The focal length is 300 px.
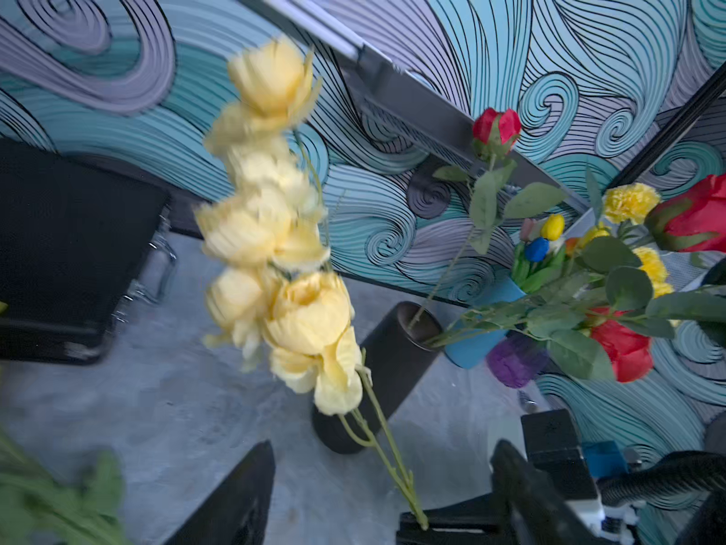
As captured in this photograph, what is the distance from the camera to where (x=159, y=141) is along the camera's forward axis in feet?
1.69

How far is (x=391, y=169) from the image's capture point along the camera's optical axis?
2.072 ft

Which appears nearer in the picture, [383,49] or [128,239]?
[128,239]

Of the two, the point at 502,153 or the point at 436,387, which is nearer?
the point at 502,153

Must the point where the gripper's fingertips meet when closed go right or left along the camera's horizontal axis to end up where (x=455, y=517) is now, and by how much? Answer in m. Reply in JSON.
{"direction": "right", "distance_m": 0.057}

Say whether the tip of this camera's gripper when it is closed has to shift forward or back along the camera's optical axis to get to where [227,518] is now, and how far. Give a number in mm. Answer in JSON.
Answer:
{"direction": "back", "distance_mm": 26}

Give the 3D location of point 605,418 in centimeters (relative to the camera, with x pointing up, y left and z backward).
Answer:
(-32.1, -57.1, -67.6)

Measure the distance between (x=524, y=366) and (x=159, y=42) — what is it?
860 millimetres

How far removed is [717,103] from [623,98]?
211mm

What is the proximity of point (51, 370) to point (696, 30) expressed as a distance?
1125 millimetres

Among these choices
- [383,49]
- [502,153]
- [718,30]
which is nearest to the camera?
[502,153]

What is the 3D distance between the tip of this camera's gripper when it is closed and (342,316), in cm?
6.1

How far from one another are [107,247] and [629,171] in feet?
3.40

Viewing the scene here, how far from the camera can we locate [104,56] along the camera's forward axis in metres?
0.44

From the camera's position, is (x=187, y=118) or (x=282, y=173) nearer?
(x=282, y=173)

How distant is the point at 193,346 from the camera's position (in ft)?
1.41

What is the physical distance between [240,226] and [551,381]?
2.977 feet

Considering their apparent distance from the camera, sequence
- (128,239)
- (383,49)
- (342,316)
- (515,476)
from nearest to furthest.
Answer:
(515,476), (342,316), (128,239), (383,49)

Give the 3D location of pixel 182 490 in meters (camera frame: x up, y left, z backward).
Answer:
(-0.209, 0.183, -0.320)

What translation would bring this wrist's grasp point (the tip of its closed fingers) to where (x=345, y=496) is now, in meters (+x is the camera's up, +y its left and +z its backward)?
(-0.211, 0.027, -0.286)

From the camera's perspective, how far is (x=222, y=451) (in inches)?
14.11

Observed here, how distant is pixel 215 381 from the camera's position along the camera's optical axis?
0.41m

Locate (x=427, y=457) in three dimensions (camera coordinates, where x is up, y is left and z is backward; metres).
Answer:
(-0.271, -0.102, -0.468)

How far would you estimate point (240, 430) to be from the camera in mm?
382

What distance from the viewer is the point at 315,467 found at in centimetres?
38.9

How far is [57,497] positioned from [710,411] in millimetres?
974

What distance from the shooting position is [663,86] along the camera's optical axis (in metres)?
0.62
